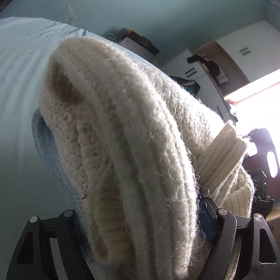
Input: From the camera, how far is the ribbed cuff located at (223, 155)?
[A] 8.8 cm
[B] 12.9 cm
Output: A
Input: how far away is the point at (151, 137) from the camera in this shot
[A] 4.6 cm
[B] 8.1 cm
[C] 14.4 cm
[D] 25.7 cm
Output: A
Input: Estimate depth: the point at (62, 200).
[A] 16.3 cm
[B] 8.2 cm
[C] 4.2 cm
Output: A
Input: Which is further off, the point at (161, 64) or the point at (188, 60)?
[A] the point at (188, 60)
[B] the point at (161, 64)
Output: B
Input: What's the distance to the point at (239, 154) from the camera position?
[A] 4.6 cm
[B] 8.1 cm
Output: B
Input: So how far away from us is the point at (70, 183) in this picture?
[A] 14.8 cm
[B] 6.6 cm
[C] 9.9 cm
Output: B
